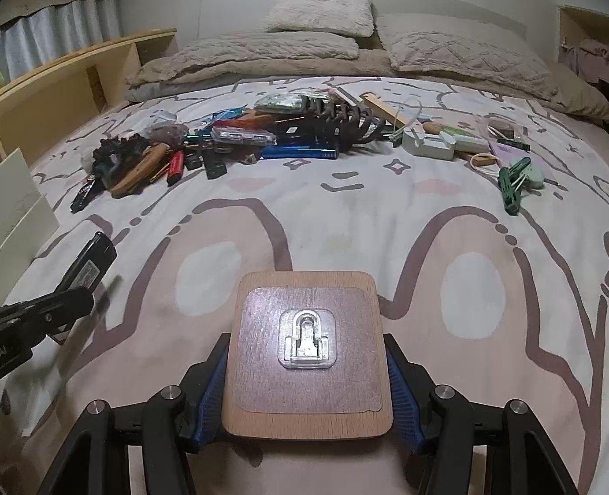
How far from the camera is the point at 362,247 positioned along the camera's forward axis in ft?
0.56

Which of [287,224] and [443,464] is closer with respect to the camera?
[443,464]

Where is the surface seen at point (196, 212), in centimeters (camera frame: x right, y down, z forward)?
(-9.1, -3.1, 21.8)

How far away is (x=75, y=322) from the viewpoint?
137 millimetres

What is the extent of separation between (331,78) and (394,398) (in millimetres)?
766

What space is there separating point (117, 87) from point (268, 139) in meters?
1.10

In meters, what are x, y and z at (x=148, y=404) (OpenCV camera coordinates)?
(-0.047, 0.046, 0.062)

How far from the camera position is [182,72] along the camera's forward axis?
715 mm

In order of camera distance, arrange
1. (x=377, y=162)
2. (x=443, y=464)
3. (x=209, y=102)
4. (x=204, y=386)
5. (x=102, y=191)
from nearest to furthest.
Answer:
(x=443, y=464) → (x=204, y=386) → (x=377, y=162) → (x=102, y=191) → (x=209, y=102)

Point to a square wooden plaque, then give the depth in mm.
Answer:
[307,355], 95 mm

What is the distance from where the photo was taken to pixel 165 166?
31.4 cm

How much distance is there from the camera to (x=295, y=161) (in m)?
0.27

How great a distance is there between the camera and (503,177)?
0.20m

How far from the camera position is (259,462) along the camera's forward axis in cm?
8.1

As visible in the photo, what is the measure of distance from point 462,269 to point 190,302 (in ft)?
0.54

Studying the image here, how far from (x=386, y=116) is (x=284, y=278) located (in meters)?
0.31

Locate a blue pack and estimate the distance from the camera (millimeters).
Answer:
(301, 154), 280 millimeters

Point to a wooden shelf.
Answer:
(63, 94)

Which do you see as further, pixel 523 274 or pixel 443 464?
pixel 523 274

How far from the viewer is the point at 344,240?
0.17m
